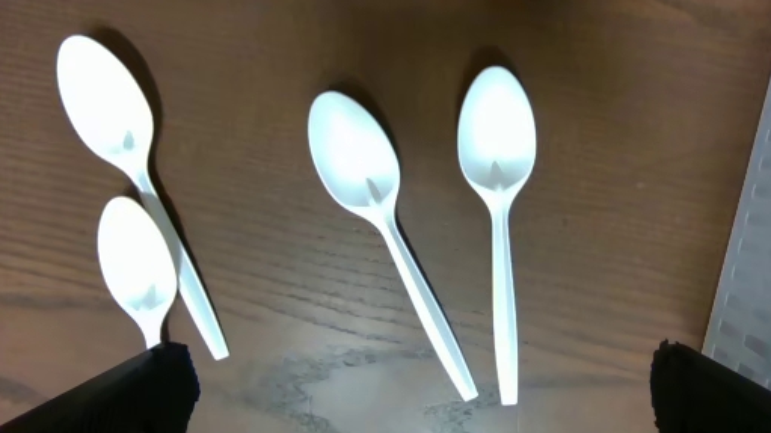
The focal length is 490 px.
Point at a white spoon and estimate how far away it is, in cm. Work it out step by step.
Location: (136, 264)
Edges: (112, 200), (161, 330)
Span in the image = sqrt((161 - 112)^2 + (330 - 200)^2) = 139 px
True span: about 6.8 cm
Distance = focal length * true span / span in the image = 490 * 6.8 / 139 = 24.0 cm
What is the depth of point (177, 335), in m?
0.25
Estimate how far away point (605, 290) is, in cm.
24.8
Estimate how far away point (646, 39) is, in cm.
24.1
